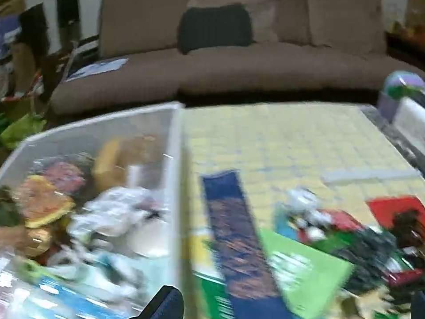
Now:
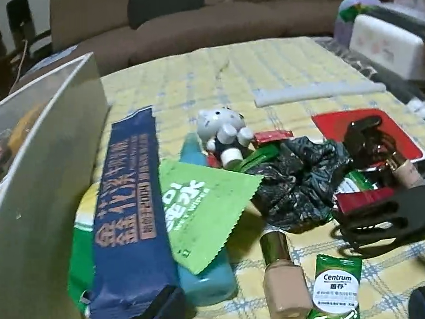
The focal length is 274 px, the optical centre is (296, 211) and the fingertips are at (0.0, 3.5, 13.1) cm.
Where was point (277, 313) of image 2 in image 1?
out of view
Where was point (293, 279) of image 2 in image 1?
out of view
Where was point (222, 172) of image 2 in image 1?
[318, 252]
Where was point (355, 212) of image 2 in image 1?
[399, 285]
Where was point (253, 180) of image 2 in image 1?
[345, 265]
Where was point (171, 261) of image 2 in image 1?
[286, 311]
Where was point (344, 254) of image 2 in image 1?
[388, 311]
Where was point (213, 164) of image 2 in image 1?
[304, 239]
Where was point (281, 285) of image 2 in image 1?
out of view
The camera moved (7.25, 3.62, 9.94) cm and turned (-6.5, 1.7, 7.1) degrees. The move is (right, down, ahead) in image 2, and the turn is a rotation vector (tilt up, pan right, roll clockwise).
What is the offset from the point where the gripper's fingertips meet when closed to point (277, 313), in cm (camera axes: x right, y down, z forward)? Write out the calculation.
Match in image 1: out of view, so can't triangulate
Estimated depth ≈ 15.0 cm
Right of the camera ≈ -1.1 cm
Down from the camera ≈ 5.9 cm
Offset = (right, down, depth) - fingertips = (-1.1, 5.9, 15.0) - (0.0, 3.5, 13.1) = (-1.1, 2.4, 1.9) cm
Between the fingers? no
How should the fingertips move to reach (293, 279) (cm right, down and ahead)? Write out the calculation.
Match in image 1: out of view, so can't triangulate
Estimated depth ≈ 16.1 cm
Right of the camera = (x - centre x) · depth / focal length = (293 - 296) · 16.1 / 274 = -0.2 cm
Down from the camera = (y - centre y) · depth / focal length = (279 - 211) · 16.1 / 274 = 4.0 cm
Offset = (right, down, depth) - fingertips = (-0.2, 4.0, 16.1) - (0.0, 3.5, 13.1) = (-0.2, 0.5, 3.0) cm
Between the fingers? no
